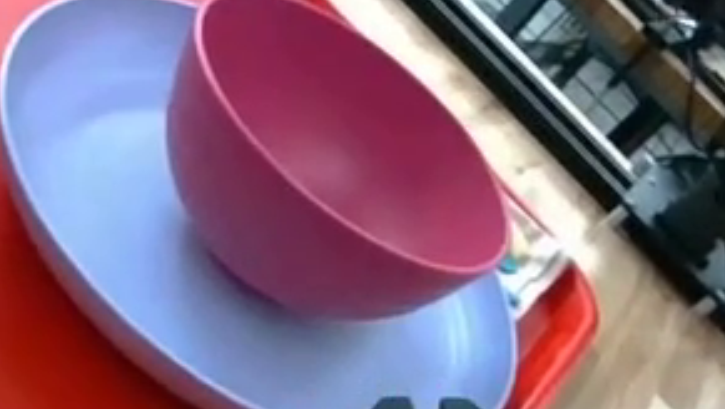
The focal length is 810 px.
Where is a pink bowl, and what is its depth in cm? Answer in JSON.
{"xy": [332, 170], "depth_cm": 37.1}
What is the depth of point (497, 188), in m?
0.346
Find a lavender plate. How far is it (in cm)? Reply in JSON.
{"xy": [287, 377], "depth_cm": 30.9}
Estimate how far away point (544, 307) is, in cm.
49.4
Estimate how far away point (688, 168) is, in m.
0.739
